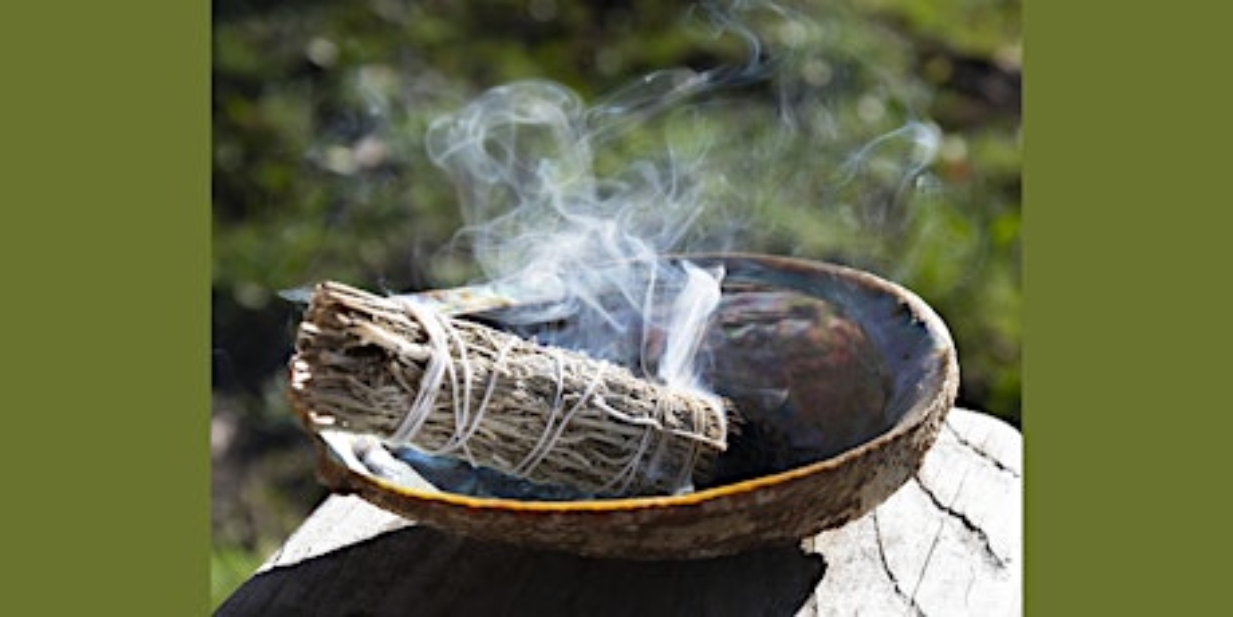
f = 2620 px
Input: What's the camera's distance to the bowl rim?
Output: The camera sees the bowl rim at a depth of 57.3 cm.
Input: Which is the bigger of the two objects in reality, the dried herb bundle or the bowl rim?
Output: In the comparison of the dried herb bundle and the bowl rim, the larger is the bowl rim.
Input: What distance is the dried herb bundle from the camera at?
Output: The distance from the camera to the dried herb bundle comes out to 60.0 cm.
